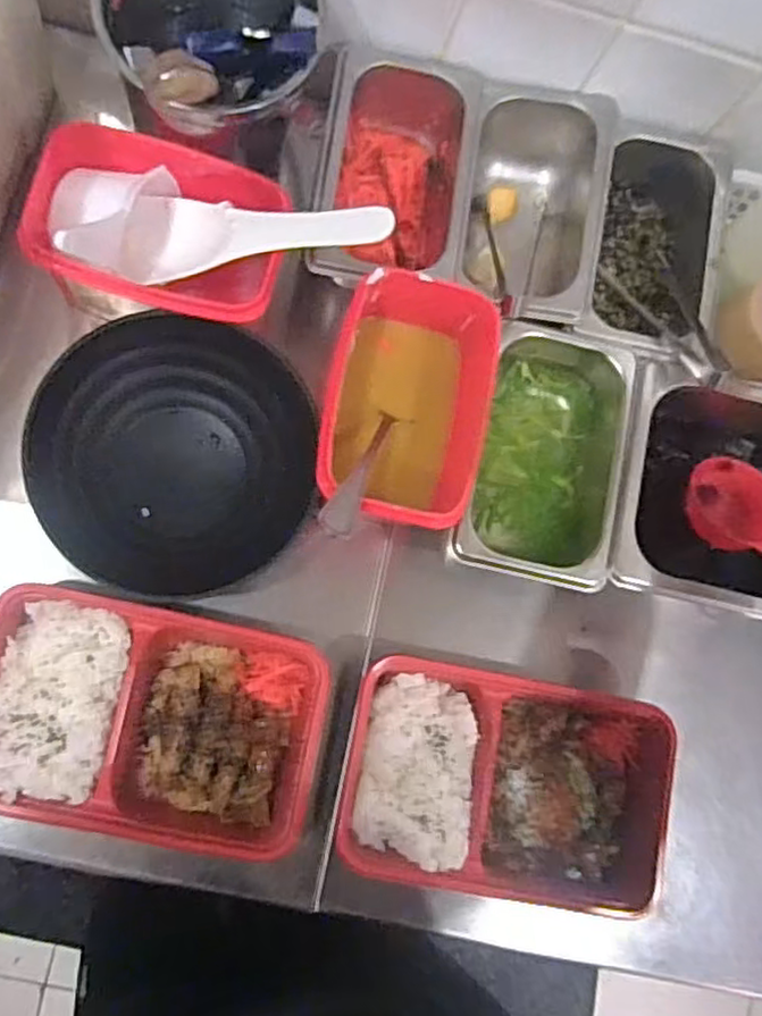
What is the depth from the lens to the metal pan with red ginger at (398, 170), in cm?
54.1
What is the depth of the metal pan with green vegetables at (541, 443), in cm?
53.8
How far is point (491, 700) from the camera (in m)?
0.49
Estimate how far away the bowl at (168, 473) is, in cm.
52.3
